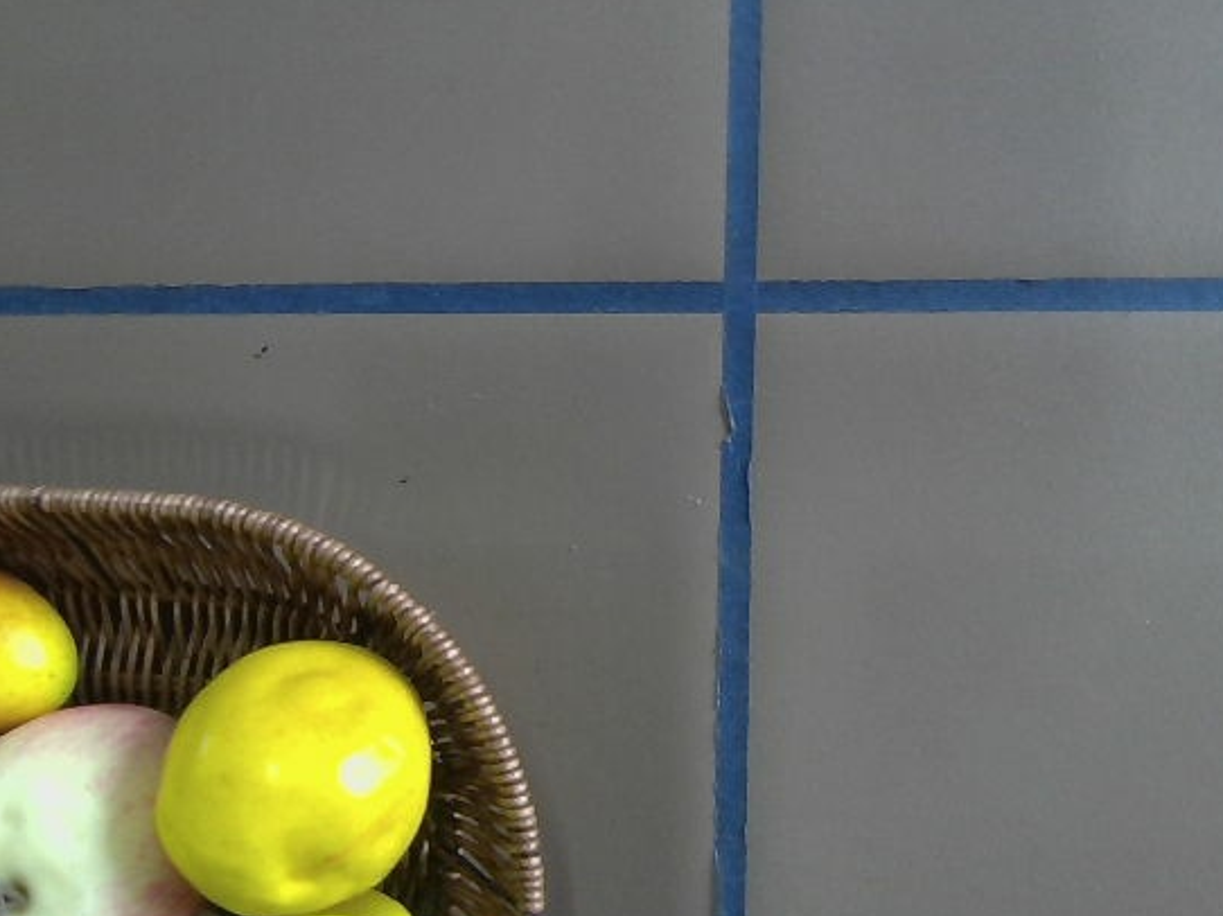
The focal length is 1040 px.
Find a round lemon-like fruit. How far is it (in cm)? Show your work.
Pixel: (294, 795)
Endpoints: (293, 641), (293, 914)
Span in pixels = 914 − 641 = 273 px
True span ≈ 7.2 cm
Distance from the camera = focal length × true span / span in pixels = 1040 × 7.2 / 273 = 27.4 cm
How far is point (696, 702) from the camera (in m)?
0.333
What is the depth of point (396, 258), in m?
0.342
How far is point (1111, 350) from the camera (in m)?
0.317
